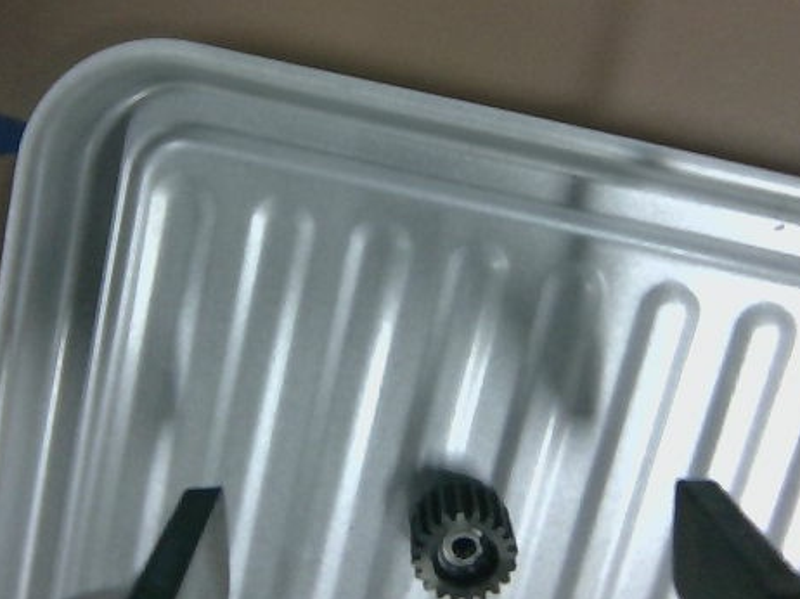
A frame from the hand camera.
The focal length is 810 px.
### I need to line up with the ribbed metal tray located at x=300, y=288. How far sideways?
Left: 1.2 inches.

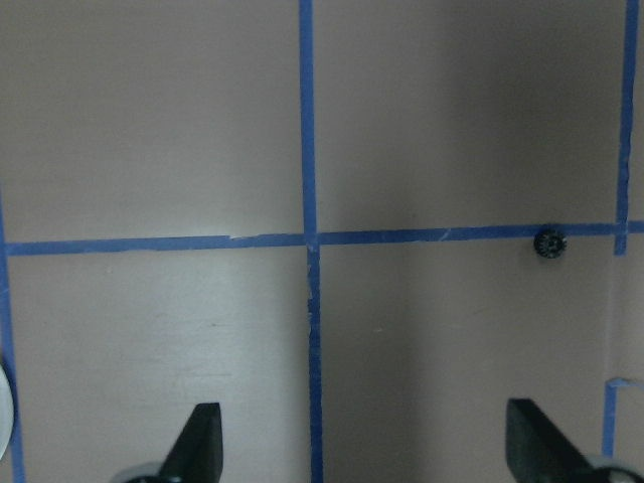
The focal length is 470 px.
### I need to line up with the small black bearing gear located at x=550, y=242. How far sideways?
Right: 6.3 inches.

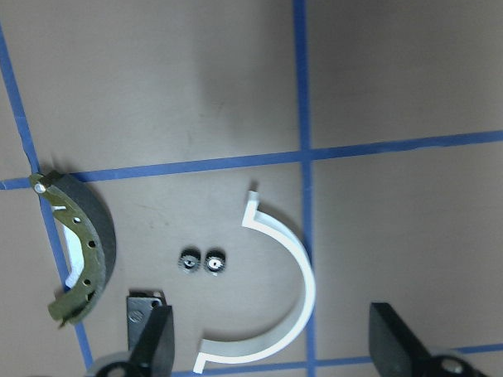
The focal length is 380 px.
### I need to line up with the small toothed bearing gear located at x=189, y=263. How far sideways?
Left: 2.5 inches.

